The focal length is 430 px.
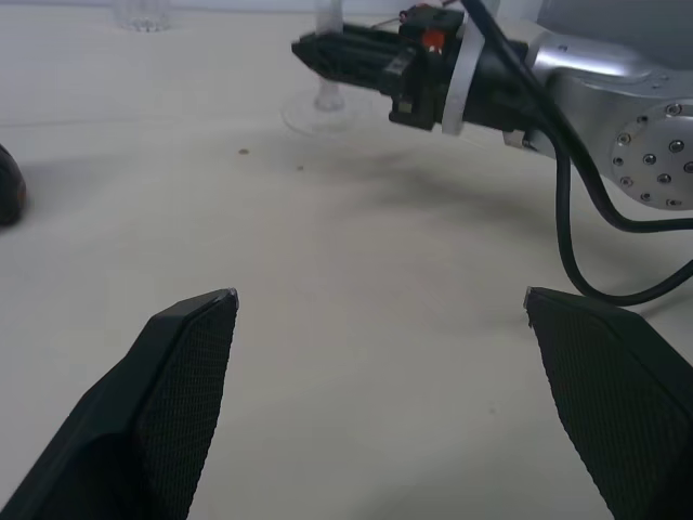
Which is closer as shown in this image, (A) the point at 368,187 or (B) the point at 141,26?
(A) the point at 368,187

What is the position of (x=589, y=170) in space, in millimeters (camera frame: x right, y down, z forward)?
(125, -48, 220)

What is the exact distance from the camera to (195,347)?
2.98 inches

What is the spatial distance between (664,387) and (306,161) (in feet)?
0.995

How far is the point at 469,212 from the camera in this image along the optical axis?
0.307 meters

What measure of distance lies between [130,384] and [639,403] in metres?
0.077

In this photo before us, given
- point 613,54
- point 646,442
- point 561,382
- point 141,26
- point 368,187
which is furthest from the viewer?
point 141,26

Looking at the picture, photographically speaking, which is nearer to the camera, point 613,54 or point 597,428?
point 597,428

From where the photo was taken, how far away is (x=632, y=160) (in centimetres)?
21.7

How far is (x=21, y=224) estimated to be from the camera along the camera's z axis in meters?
0.244

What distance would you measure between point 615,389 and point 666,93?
0.197 m

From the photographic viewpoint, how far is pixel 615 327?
73 millimetres

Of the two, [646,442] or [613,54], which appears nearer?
[646,442]

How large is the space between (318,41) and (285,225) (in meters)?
0.115

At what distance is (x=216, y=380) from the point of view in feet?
0.285

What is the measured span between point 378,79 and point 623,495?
23.4 cm

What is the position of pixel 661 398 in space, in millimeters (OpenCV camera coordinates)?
(45, 19, 61)

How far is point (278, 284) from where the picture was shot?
234mm

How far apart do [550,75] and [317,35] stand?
0.137 metres

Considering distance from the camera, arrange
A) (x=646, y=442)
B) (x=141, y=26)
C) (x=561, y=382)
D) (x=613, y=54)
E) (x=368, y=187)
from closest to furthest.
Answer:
(x=646, y=442), (x=561, y=382), (x=613, y=54), (x=368, y=187), (x=141, y=26)

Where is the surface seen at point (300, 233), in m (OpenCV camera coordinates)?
(-0.030, -0.018, 0.269)

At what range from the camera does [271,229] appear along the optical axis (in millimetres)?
269

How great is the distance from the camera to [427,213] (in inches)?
11.80
